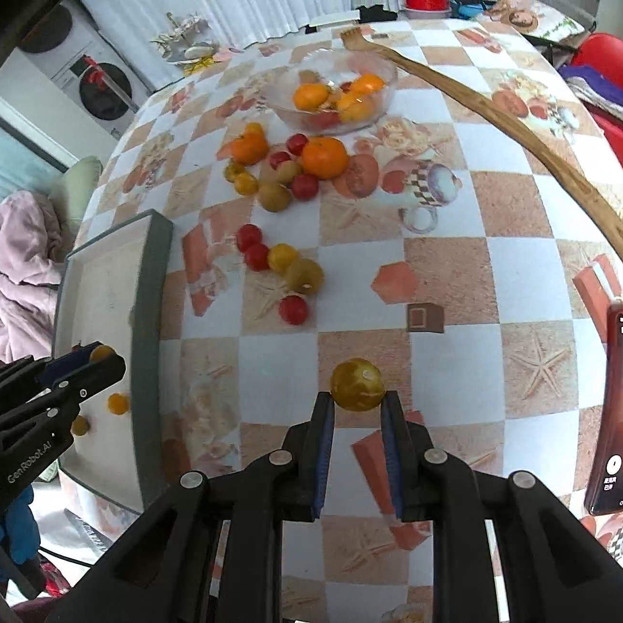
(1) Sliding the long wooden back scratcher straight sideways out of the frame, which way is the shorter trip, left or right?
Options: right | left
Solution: right
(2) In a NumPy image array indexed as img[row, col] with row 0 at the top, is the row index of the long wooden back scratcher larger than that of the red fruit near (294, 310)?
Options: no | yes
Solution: no
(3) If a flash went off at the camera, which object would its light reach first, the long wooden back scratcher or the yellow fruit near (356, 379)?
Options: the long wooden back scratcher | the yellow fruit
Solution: the yellow fruit
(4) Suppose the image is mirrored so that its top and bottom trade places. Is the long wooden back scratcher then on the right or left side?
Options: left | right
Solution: right
